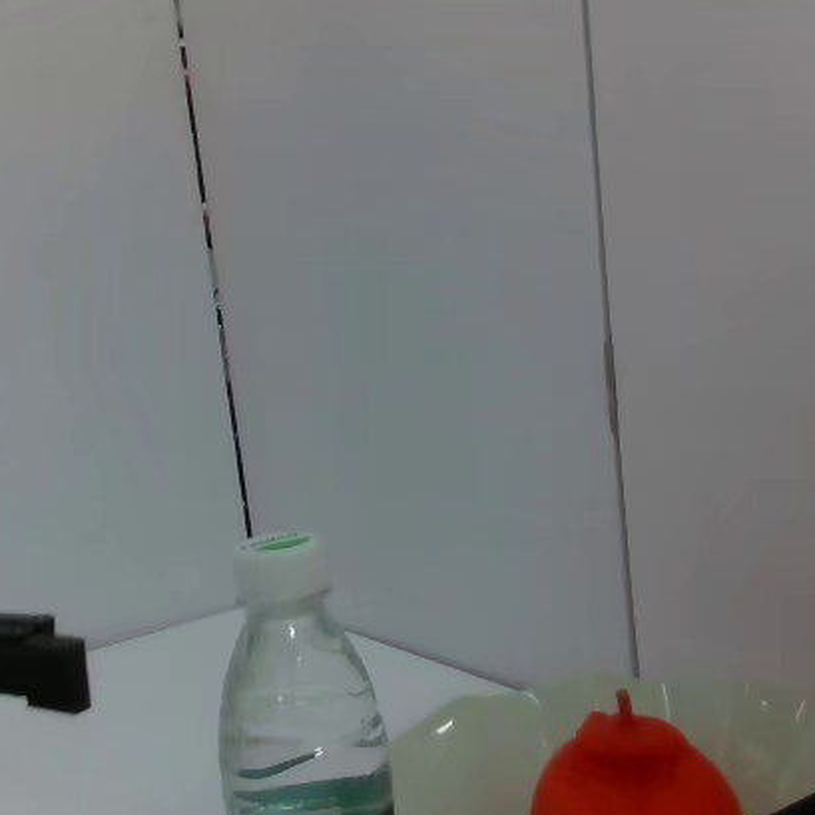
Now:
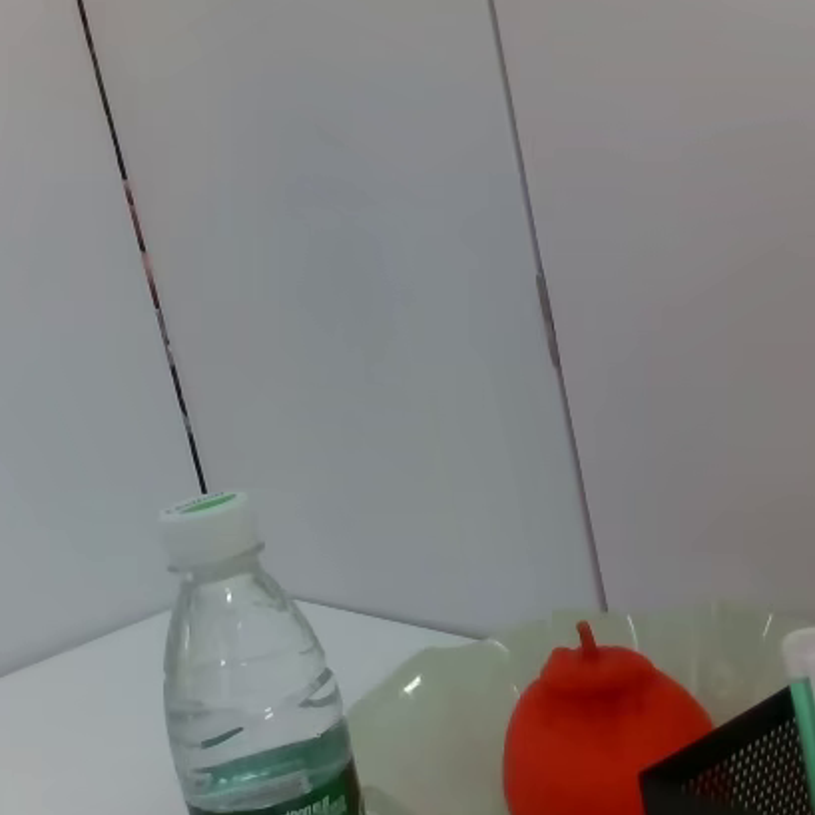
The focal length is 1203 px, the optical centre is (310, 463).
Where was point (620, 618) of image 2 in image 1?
[655, 687]
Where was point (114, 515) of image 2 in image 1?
[160, 523]
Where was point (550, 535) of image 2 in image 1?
[592, 594]
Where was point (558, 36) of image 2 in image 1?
[653, 118]
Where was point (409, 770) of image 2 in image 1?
[437, 813]
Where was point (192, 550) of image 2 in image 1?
[263, 588]
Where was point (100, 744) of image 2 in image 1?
[130, 749]
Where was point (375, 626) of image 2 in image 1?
[406, 661]
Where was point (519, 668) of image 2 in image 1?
[551, 725]
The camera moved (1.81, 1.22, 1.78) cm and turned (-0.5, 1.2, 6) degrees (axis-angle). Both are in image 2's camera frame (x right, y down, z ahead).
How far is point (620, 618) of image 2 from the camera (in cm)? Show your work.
Same point in image 1: (655, 687)
Lens distortion: small
Without the rotation = (655, 687) rotated by (0.5, -1.2, -6) degrees = (648, 639)
Parallax in x = 648 - 620 = 28 px
Pixels from centre = 648 - 310 = 338 px
Depth = (focal length * move right - pixels from centre * move ahead) / parallax = (1203 * 1.81 - 338 * 1.78) / 28 = (2177.43 - 601.64) / 28 = 1575.79 / 28 = 56.3 cm
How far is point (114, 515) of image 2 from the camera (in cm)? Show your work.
Same point in image 1: (160, 523)
Lens distortion: small
Without the rotation = (160, 523) rotated by (0.5, -1.2, -6) degrees = (141, 529)
Parallax in x = 141 - 114 = 27 px
Pixels from centre = 141 - 310 = -169 px
Depth = (focal length * move right - pixels from centre * move ahead) / parallax = (1203 * 1.81 - (-169) * 1.78) / 27 = (2177.43 - (-300.82)) / 27 = 2478.25 / 27 = 91.8 cm
